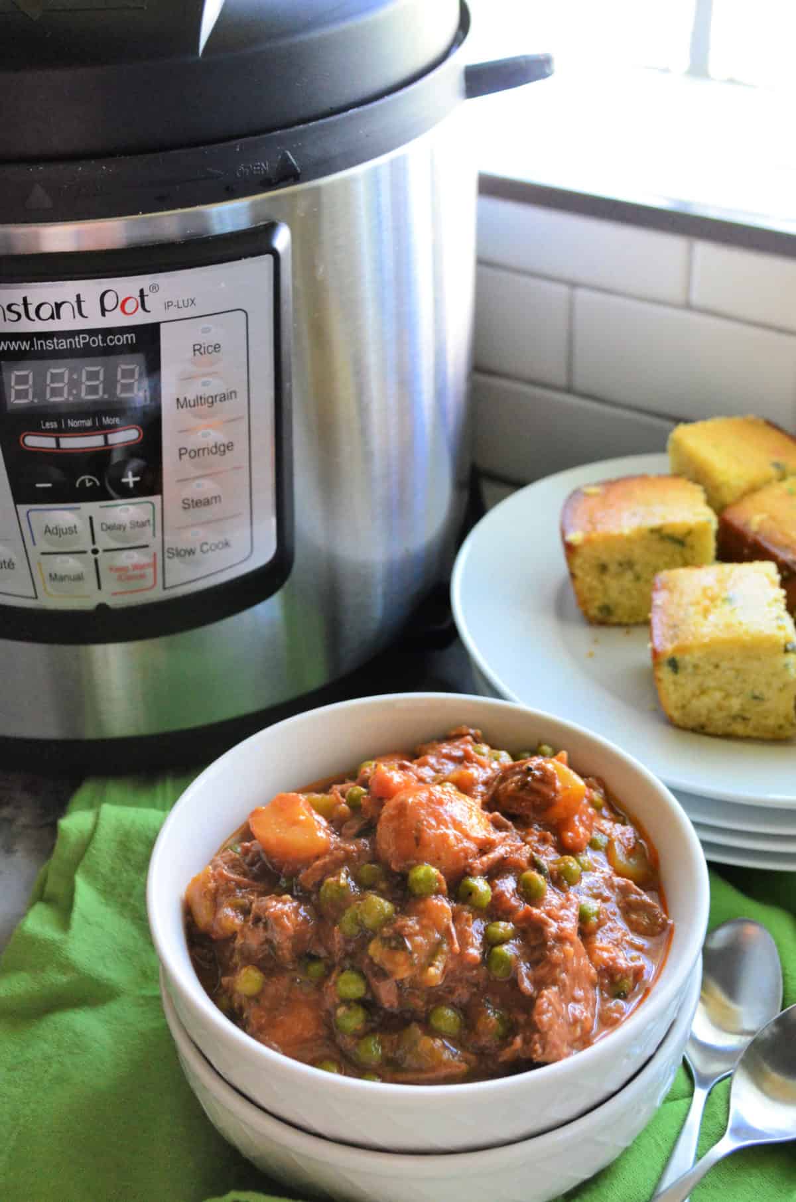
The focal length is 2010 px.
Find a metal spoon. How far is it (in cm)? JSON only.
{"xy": [725, 1019], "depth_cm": 60.3}
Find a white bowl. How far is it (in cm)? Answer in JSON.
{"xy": [416, 1102], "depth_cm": 49.7}
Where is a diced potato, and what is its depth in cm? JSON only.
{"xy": [290, 832], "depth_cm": 56.4}
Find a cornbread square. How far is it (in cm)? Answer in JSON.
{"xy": [631, 541], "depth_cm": 73.0}
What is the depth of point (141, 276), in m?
0.586
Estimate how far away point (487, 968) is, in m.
0.531
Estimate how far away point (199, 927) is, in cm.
55.7
